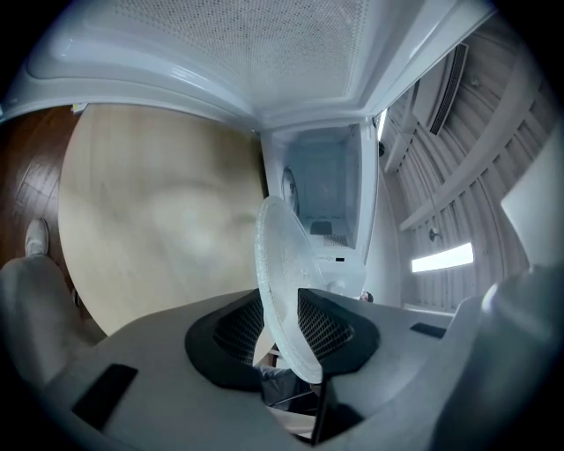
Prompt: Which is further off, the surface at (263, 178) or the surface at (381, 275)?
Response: The surface at (381, 275)

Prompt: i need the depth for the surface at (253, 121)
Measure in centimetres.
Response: 18.9 centimeters

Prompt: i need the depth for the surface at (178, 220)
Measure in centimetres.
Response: 12.8 centimeters

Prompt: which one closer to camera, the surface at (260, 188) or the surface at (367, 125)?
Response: The surface at (367, 125)

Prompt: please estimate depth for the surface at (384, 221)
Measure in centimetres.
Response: 265.0 centimeters

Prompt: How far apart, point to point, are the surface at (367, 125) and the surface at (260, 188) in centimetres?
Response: 26.7 centimeters

